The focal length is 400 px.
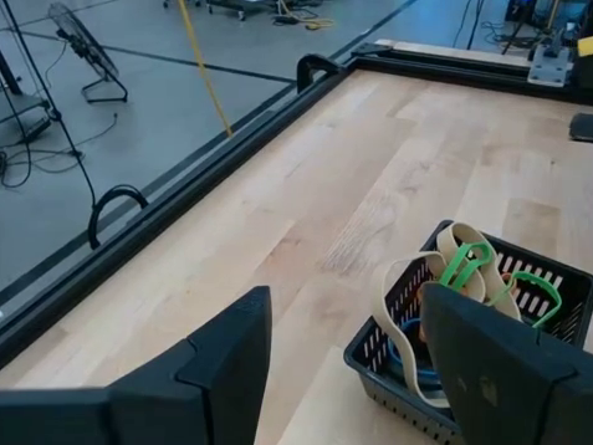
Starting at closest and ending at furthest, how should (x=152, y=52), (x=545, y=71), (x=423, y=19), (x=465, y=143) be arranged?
(x=465, y=143) < (x=545, y=71) < (x=152, y=52) < (x=423, y=19)

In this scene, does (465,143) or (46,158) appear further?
(46,158)

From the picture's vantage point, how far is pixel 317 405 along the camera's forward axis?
0.255m

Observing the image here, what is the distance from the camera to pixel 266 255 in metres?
0.362

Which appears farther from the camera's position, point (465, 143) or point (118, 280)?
point (465, 143)

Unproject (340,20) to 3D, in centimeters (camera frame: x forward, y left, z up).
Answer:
(393.4, -42.8, 197.5)

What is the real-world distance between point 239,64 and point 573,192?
10.113ft

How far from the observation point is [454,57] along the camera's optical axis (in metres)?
0.688

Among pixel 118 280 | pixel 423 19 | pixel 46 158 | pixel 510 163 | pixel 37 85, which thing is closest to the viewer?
pixel 118 280

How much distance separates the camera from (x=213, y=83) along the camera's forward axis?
2.871 meters

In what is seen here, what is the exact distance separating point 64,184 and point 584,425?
2.256 metres

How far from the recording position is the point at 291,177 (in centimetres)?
45.6

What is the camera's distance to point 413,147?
495mm

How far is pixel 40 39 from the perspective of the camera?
3498mm

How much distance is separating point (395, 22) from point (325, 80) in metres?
3.649

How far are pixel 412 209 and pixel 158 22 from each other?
445.4 cm

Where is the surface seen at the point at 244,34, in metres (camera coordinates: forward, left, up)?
(3.697, 0.475, 1.720)

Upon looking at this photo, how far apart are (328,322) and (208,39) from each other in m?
3.842

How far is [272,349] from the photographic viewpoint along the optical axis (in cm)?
28.7

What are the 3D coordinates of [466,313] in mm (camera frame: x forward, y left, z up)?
(82, -35, -19)

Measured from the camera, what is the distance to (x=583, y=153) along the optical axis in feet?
1.529

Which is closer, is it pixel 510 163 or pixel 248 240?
pixel 248 240

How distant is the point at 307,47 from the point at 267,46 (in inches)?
13.64
